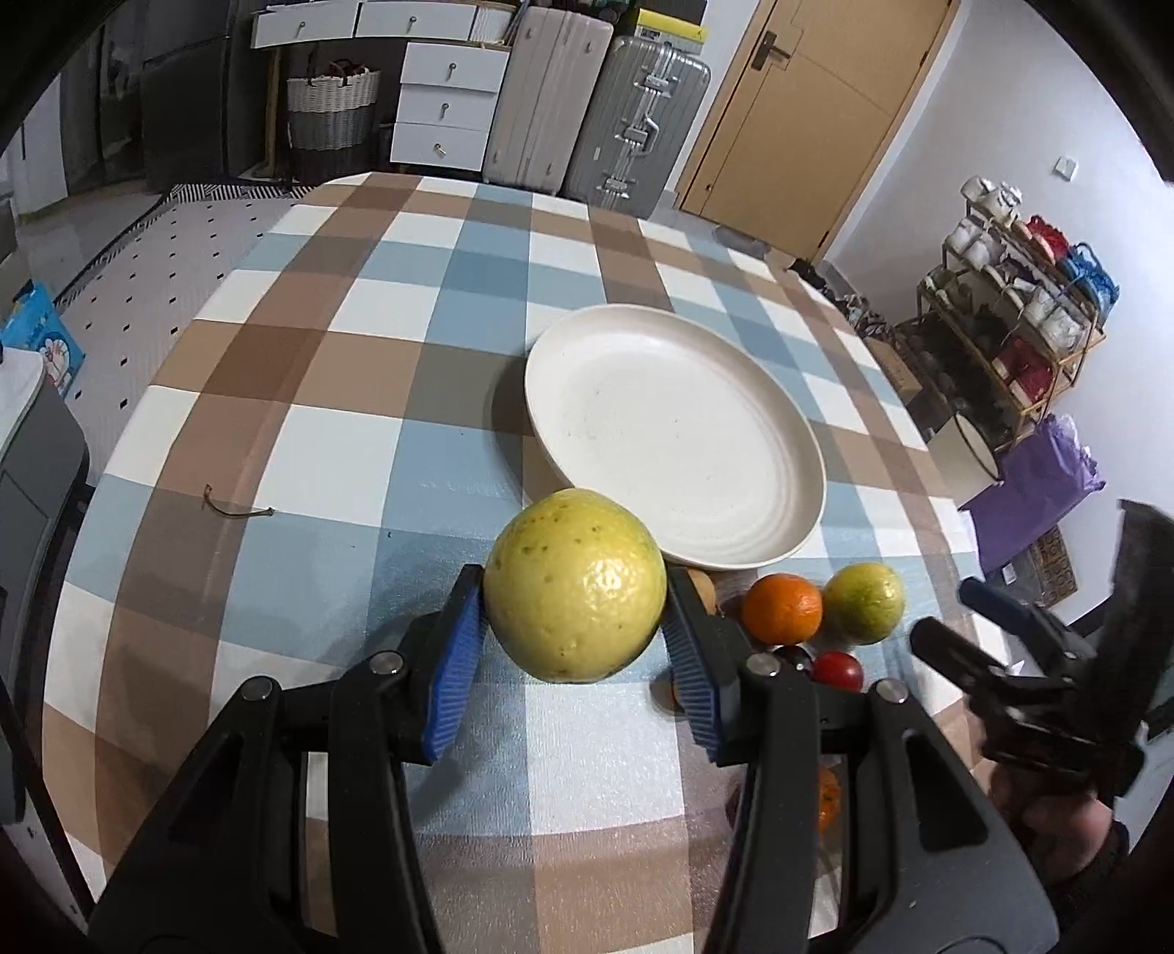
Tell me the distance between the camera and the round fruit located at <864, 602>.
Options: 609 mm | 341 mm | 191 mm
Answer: 191 mm
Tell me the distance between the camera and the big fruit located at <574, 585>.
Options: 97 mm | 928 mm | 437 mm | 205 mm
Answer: 97 mm
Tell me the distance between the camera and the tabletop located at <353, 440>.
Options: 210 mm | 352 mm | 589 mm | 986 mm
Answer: 210 mm
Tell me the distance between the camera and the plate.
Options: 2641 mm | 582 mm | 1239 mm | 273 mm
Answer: 273 mm
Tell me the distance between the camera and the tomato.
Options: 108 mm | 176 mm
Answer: 176 mm
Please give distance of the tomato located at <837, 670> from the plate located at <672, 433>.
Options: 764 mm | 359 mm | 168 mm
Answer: 168 mm
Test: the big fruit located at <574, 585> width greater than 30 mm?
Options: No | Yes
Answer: Yes
